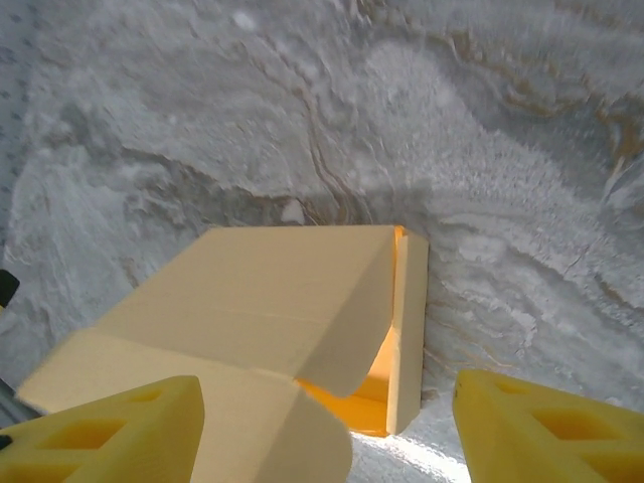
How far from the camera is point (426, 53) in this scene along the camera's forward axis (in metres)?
0.243

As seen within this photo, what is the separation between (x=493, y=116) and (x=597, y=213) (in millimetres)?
74

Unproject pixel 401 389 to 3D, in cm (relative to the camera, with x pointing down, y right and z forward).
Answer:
(7.5, 4.0, 20.0)

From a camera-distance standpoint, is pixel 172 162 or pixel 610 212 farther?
pixel 172 162

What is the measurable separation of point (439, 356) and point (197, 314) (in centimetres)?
13.6

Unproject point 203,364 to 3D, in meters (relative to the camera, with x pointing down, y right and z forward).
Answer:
(0.049, -0.047, 0.155)

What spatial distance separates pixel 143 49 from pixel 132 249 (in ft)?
0.698

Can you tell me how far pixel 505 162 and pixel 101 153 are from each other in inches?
16.90

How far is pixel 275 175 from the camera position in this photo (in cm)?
30.2

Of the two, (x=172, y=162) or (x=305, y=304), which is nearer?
(x=305, y=304)

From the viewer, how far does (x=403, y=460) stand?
0.762 feet

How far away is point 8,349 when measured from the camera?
0.545 meters

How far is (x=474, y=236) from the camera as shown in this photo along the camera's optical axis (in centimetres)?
22.0

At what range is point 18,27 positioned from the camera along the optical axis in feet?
1.936

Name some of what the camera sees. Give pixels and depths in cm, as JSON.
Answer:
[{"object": "paper box", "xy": [272, 302], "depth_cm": 17.7}]

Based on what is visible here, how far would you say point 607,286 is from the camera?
0.185 metres

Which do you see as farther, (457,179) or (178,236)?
(178,236)

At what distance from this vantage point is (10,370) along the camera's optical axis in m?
0.538
